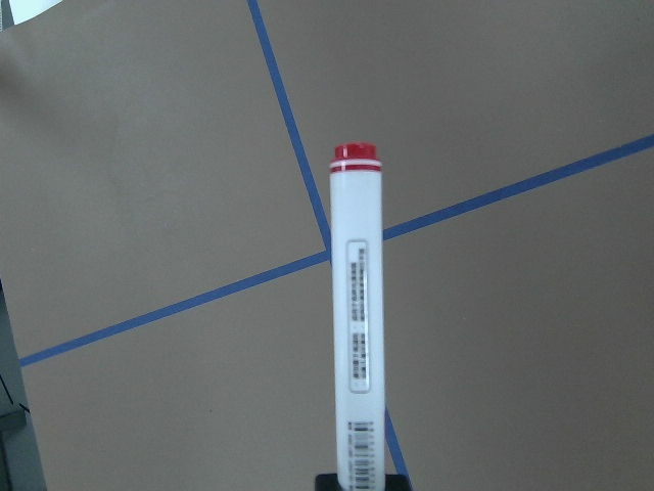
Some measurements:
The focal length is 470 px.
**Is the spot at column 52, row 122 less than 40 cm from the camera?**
No.

